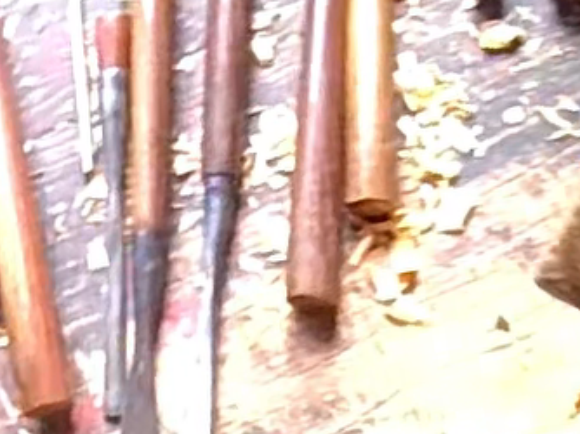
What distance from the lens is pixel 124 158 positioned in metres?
0.39

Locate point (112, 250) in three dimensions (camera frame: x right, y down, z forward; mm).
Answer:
(-64, 12, 379)

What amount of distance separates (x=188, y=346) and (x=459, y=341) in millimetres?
94

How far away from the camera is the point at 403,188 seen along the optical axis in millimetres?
384

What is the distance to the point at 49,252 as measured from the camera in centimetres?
38.2

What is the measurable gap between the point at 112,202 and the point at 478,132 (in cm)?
13.9

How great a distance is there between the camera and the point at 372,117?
0.38 meters

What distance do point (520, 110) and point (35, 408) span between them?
204 mm

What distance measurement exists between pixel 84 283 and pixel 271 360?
73mm

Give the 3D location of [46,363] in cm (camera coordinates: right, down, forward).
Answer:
(-8.0, 4.8, 35.2)

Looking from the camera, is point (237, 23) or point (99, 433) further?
point (237, 23)

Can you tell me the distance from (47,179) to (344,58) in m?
0.12

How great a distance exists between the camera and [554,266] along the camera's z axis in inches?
10.63

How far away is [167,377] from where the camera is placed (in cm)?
36.3

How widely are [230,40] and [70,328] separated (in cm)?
12.1

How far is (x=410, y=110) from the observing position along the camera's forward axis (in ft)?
1.29

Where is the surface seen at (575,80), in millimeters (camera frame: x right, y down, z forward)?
(110, -52, 397)

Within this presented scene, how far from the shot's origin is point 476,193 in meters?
0.38

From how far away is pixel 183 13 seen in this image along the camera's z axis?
0.41 meters
